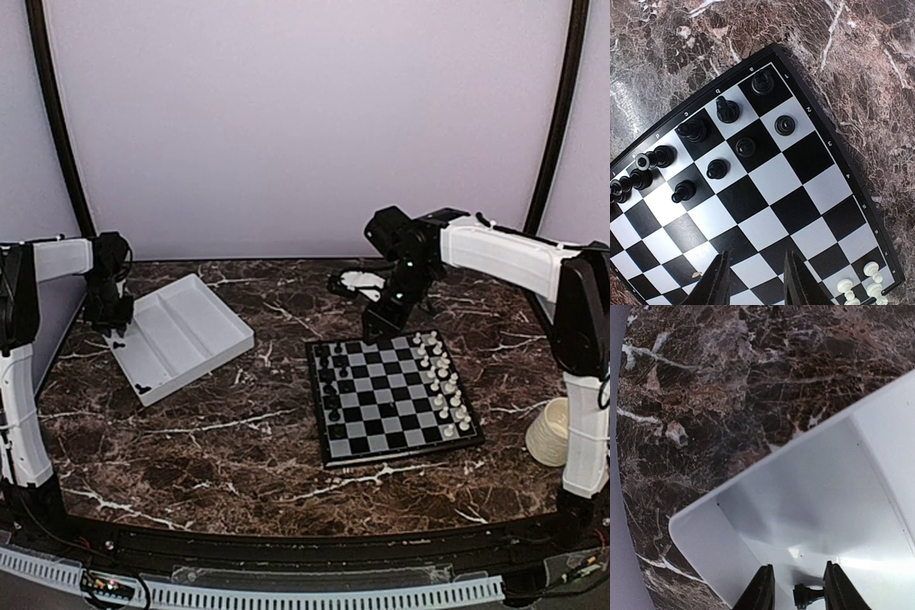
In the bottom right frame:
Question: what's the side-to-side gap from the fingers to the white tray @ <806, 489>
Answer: right: 0.1 inches

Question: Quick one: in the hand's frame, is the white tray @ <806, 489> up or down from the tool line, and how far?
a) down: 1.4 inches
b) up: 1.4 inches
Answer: b)

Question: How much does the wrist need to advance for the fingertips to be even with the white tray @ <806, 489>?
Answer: 0.8 inches

